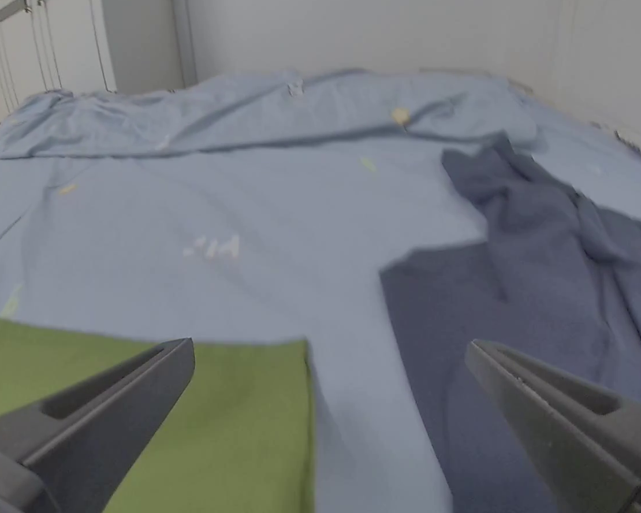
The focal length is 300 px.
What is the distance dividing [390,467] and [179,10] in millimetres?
1706

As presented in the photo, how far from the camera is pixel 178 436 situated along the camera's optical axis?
0.450ft

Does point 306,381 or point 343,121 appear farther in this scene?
point 343,121

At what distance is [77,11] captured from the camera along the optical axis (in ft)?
2.211

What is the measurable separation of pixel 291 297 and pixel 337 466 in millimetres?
112

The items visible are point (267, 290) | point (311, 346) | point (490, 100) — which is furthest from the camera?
point (490, 100)

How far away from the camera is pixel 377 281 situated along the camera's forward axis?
0.221 m

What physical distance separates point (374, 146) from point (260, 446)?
38.9 centimetres

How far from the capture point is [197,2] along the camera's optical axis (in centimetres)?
102.7

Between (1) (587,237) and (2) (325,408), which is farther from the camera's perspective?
(1) (587,237)

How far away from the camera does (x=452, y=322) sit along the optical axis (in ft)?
0.595

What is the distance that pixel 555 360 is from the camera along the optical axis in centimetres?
14.5

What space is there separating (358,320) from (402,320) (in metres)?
0.028

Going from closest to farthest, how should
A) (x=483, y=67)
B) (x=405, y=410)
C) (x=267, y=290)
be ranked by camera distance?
1. (x=405, y=410)
2. (x=267, y=290)
3. (x=483, y=67)

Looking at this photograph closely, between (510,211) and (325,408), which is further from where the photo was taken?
(510,211)

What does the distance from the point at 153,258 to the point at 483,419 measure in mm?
263

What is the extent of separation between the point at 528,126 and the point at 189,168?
529 mm

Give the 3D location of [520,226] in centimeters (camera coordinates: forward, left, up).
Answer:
(22.5, -17.0, 2.0)

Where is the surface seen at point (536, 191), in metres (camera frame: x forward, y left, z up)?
(0.239, -0.204, 0.054)

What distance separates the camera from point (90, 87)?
883 millimetres

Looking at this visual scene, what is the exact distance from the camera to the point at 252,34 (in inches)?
44.19

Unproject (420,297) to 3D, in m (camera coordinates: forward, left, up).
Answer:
(0.200, -0.068, -0.029)

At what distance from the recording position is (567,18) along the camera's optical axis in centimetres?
49.3
